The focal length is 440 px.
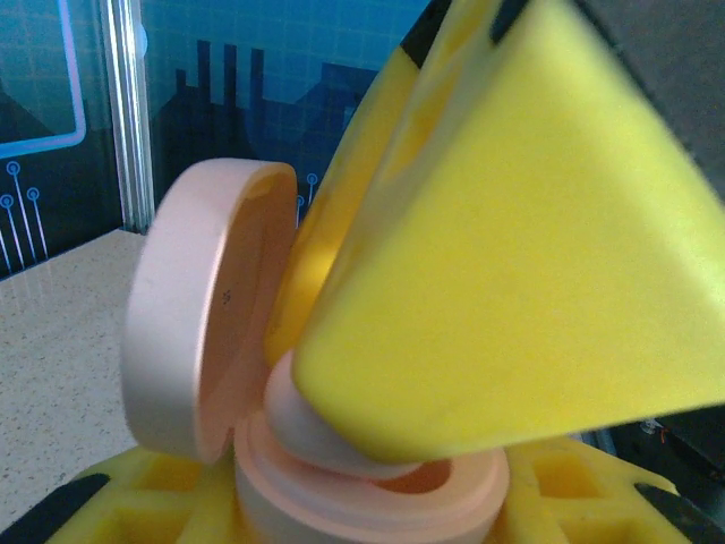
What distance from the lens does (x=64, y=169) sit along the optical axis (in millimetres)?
626

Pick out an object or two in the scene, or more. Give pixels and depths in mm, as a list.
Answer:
- pink charging case [374,487]: 52 mm

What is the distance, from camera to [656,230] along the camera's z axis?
0.096 ft

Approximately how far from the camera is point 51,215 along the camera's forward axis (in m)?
0.62

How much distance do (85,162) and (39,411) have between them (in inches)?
16.58

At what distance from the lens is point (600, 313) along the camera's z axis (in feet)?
0.11

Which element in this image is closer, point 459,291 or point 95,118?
point 459,291

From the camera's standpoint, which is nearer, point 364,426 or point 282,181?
point 364,426

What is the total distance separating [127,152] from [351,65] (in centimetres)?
39.0

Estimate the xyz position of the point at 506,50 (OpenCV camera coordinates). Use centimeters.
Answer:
(1.0, -1.5, 2.9)

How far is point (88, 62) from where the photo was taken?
62.1 cm

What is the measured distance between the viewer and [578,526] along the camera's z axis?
0.171ft

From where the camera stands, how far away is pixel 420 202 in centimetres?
3.3

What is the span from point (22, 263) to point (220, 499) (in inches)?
27.75

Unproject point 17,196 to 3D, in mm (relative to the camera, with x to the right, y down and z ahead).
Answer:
(-451, -98, 570)

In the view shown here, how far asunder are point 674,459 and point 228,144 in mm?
676

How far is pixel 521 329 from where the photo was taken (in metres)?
0.03
